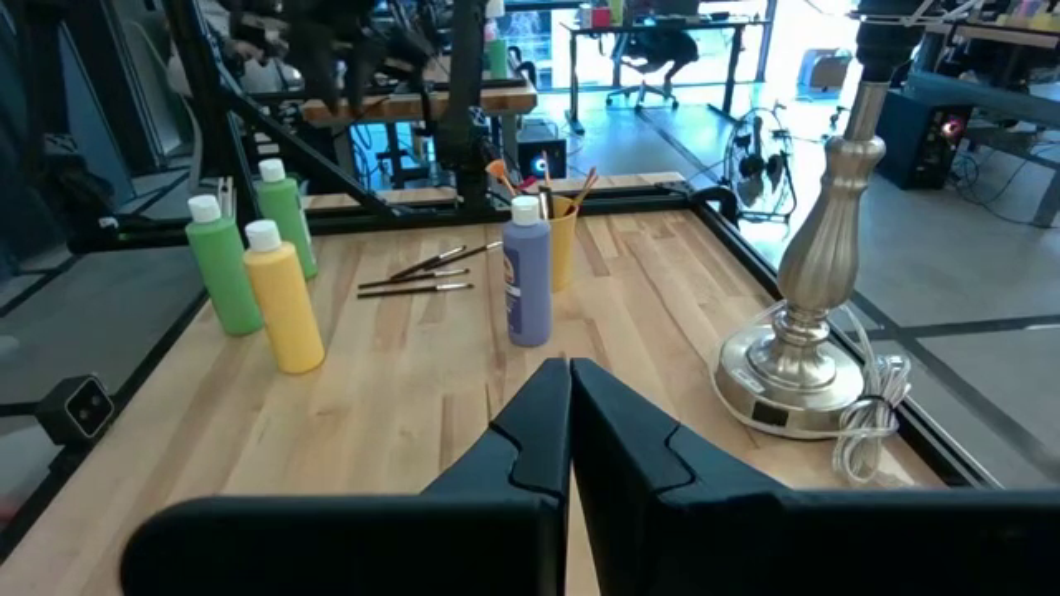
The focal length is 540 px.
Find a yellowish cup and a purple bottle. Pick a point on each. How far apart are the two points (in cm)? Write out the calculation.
Yellowish cup: at (565, 229), depth ~ 64.2 cm
Purple bottle: at (527, 242), depth ~ 52.6 cm
Offset across the image ~ 5.3 cm
Depth offset = 64.2 - 52.6 = 11.6 cm
Distance = sqrt(offset across the image**2 + depth offset**2) = sqrt(5.3**2 + 11.6**2) = 12.8 cm
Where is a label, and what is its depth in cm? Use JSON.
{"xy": [514, 297], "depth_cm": 57.0}
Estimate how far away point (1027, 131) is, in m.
2.751
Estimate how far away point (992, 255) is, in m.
2.415
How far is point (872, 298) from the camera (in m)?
2.152
